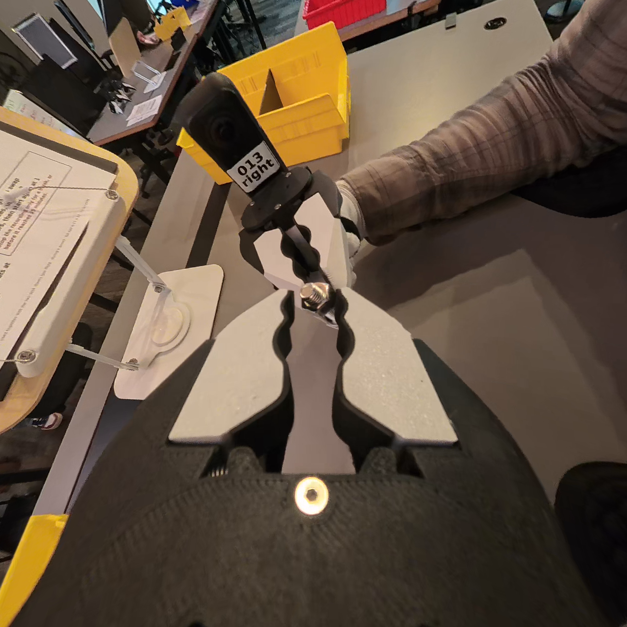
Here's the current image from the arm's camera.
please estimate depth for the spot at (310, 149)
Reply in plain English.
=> The z-distance from the camera to the spot at (310, 149) is 0.467 meters.
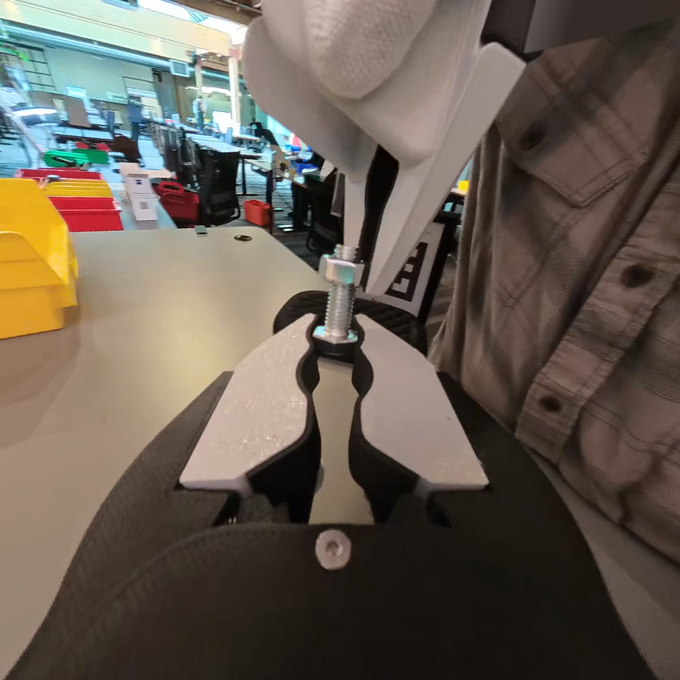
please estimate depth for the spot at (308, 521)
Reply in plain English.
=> The z-distance from the camera to the spot at (308, 521) is 0.184 meters.
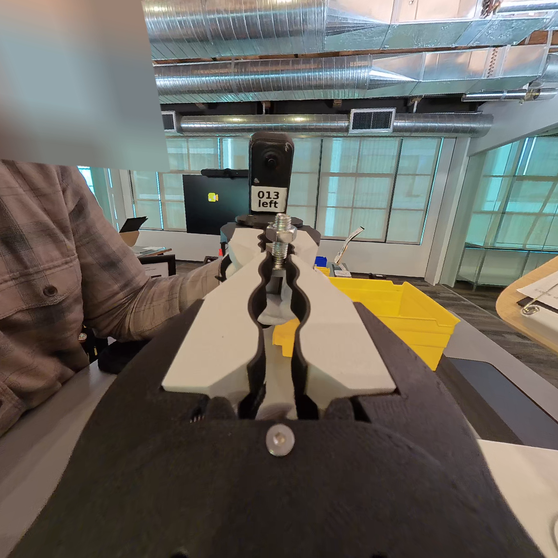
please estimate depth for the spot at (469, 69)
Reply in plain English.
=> The z-distance from the camera to the spot at (469, 69) is 2.440 meters.
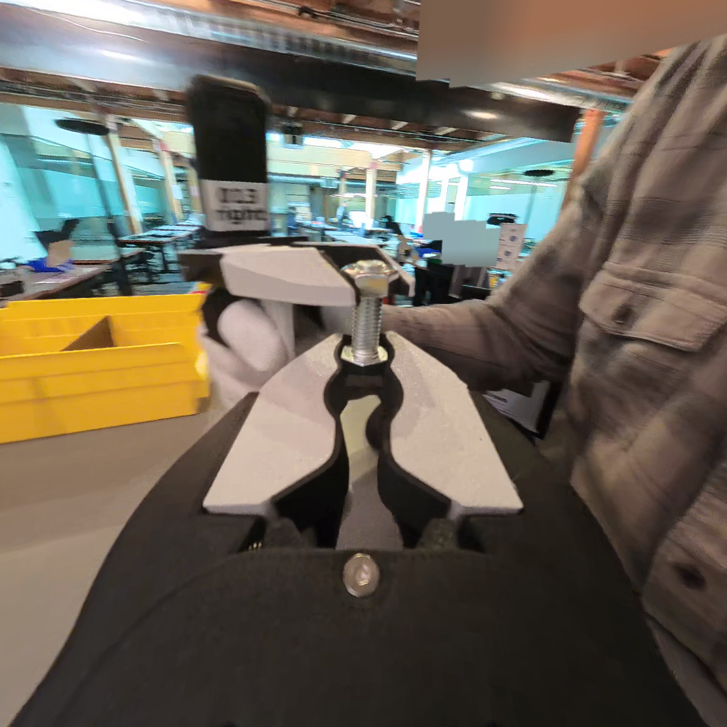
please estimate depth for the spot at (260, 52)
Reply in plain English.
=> The z-distance from the camera to the spot at (260, 52) is 3.074 meters.
